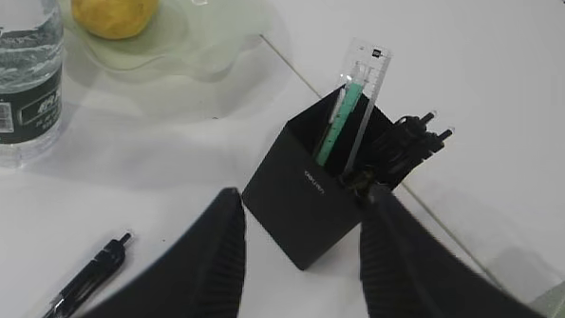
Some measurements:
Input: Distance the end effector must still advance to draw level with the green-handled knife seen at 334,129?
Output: 7.7in.
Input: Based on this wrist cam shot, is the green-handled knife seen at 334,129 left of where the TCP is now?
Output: No.
